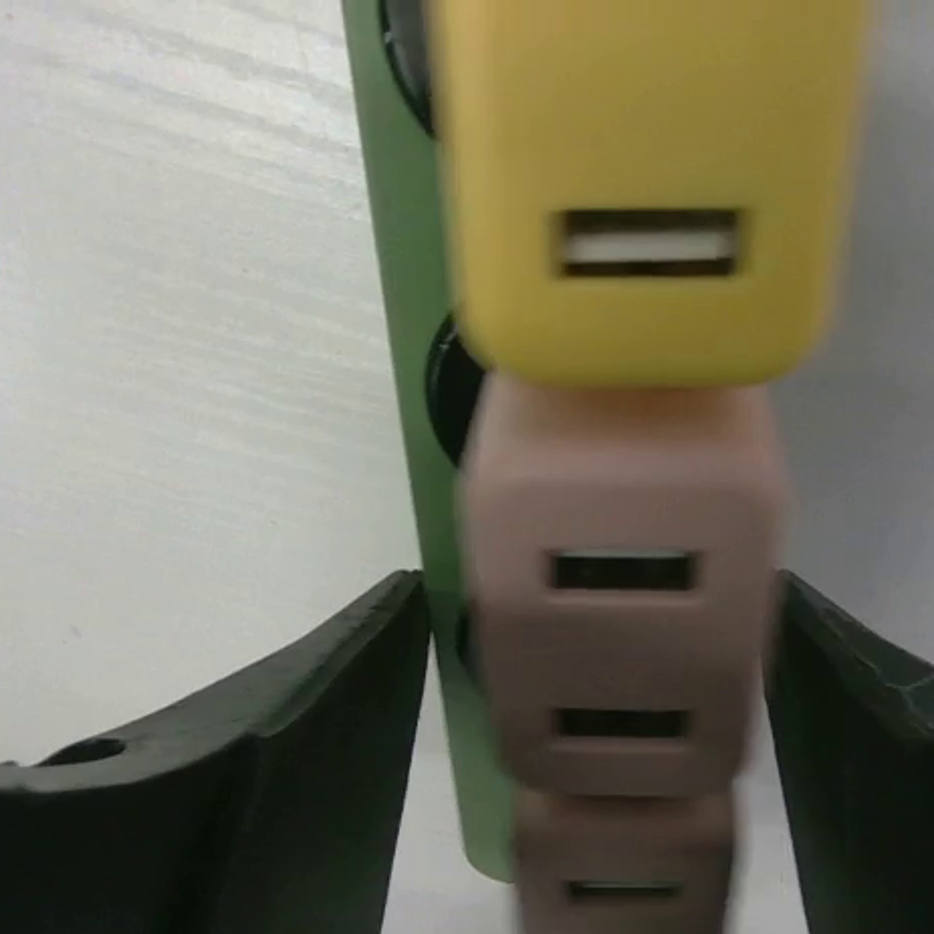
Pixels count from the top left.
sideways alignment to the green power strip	2cm to the left
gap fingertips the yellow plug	10cm
